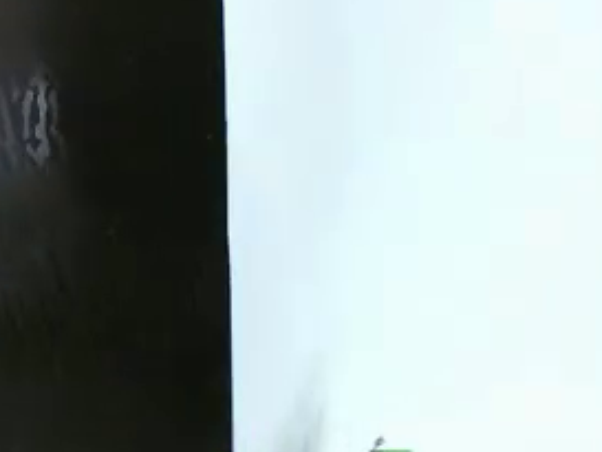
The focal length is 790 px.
is the surface at column 102, row 5 behind the point seen at column 455, row 159 depth-wise
Reply YES or NO. NO
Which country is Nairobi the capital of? Kenya
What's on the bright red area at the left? The left area is black, not red.
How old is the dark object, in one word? Unknown
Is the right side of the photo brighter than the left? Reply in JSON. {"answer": "yes"}
